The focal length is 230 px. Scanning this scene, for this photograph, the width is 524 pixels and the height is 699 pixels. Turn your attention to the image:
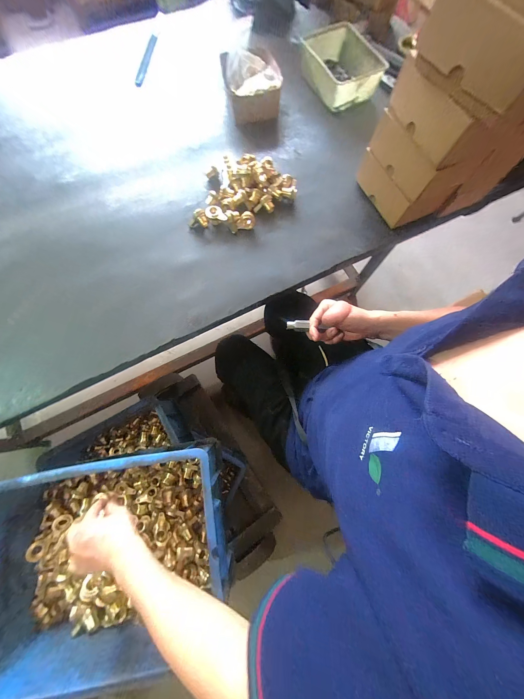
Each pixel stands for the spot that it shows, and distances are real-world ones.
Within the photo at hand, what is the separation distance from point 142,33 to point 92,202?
26.86 inches

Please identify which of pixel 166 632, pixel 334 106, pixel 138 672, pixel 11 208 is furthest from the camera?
pixel 334 106

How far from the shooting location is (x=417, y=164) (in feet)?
1.303

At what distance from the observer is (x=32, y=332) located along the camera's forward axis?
42.9cm

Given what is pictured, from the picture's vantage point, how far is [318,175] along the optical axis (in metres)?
0.553

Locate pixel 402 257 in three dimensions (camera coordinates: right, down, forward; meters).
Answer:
(0.709, -0.462, 1.147)

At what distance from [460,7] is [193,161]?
48.6cm

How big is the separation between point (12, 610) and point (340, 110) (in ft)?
4.292

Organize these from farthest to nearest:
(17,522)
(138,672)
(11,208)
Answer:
1. (11,208)
2. (17,522)
3. (138,672)

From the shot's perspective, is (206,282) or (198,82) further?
(198,82)

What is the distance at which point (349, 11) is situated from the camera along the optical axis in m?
0.611

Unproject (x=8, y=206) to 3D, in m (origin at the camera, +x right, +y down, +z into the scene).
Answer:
(-0.569, -0.321, 0.512)

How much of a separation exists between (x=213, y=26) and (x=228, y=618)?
4.146 ft

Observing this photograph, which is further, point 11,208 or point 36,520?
point 11,208

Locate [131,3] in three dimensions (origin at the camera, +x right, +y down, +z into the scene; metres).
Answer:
(-0.626, -1.665, 1.097)

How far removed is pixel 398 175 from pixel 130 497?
33.52 inches

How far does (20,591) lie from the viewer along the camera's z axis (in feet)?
1.404

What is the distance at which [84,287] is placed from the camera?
1.482 feet

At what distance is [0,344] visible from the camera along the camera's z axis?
1.382 feet

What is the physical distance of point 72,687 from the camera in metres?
0.335

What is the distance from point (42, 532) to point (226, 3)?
1369 mm

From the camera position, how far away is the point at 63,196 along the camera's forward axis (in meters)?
0.513

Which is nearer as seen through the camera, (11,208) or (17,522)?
(17,522)
